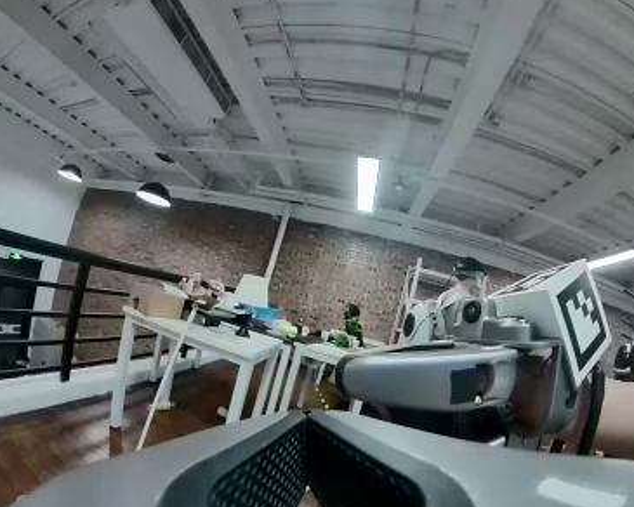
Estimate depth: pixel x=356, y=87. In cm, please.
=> Around 226.7 centimeters.
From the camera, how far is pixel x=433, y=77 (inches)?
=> Around 75.0 inches.
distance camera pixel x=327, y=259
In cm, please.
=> Around 431.3 centimeters.
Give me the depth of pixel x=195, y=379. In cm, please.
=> Around 234.2 centimeters.
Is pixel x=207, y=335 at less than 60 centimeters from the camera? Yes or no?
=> No.
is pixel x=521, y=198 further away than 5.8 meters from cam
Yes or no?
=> No.
